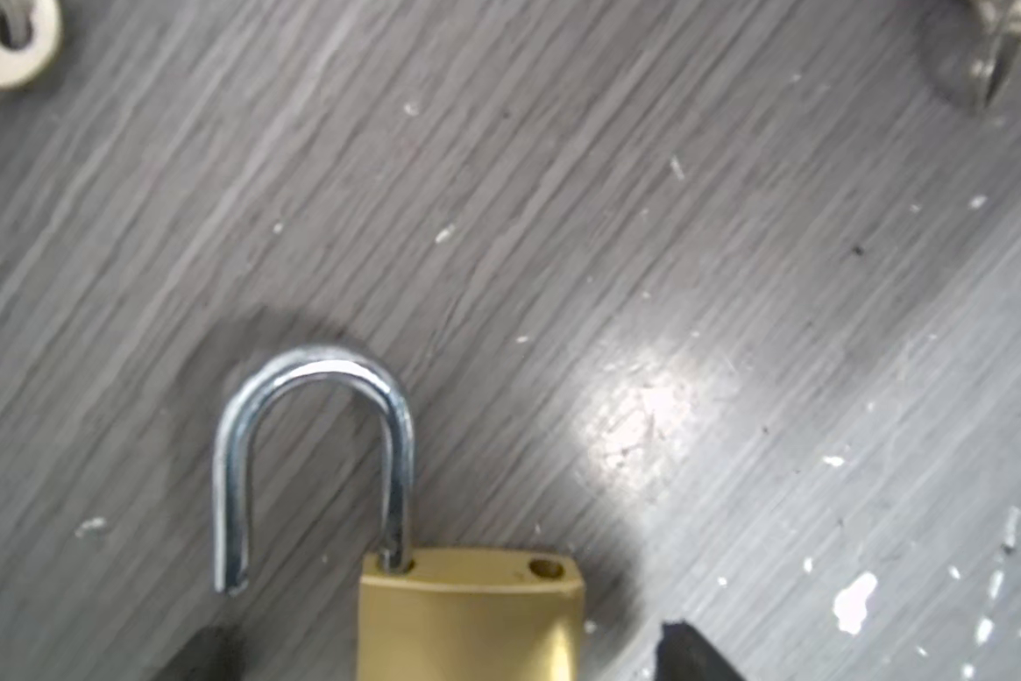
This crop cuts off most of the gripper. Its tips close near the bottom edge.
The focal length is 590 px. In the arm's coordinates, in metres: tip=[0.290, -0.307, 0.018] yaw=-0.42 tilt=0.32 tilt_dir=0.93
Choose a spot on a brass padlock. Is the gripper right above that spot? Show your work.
Brass padlock: at (465, 650)
Spot straight below the gripper: (436, 668)
Offset right in the image ~ 0.004 m
Offset up in the image ~ 0.006 m
Image right, in the arm's axes = (cos(yaw), sin(yaw)) = (cos(-0.42), sin(-0.42)) = (0.913, -0.408)
Image up, in the arm's axes = (-sin(yaw), cos(yaw)) = (0.408, 0.913)
Move = offset right * image right + offset up * image up = 0.004 * (0.913, -0.408) + 0.006 * (0.408, 0.913) = (0.006, 0.004) m
Target = tip + move = (0.290, -0.307) + (0.006, 0.004) = (0.296, -0.303) m
Distance to move = sqrt(0.006**2 + 0.004**2) = 0.007 m
Lined up (within 0.02 m)? 0.007 < 0.02, so yes
